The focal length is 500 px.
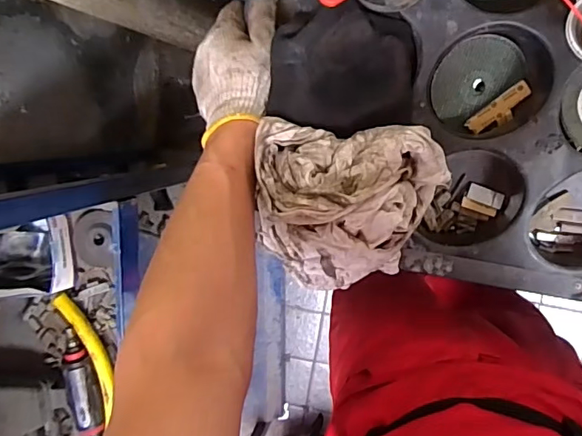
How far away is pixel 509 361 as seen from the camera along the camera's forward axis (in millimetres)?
549

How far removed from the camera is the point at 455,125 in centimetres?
49.7

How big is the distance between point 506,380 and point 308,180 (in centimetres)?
29.6

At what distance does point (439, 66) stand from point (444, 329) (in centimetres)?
33.1

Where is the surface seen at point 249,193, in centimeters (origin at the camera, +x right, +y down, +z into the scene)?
(-3.2, -2.3, 44.9)

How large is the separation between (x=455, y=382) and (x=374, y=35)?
35.4 centimetres

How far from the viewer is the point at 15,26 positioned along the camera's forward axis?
988mm

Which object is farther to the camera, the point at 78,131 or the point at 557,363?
the point at 78,131

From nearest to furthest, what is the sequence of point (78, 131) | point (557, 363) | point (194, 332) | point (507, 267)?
point (194, 332) < point (507, 267) < point (557, 363) < point (78, 131)

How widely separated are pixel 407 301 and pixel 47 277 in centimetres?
50.3

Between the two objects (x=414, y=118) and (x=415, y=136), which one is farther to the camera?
(x=414, y=118)

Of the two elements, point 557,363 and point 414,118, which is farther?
point 557,363

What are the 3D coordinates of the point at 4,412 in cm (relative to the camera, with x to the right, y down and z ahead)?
(-40.1, 27.6, 81.4)

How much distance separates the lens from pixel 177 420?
305 millimetres

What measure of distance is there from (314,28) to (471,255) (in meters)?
0.282

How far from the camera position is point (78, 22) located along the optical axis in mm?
1159

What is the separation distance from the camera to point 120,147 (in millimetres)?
1338

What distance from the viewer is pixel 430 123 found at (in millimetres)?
464

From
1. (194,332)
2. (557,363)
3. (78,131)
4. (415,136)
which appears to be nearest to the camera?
(194,332)

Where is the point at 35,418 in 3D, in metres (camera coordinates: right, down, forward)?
(-0.358, 0.286, 0.810)

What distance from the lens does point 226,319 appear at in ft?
1.227

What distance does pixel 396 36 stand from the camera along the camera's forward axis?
44.5 cm

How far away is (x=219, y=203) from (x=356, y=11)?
0.691 feet
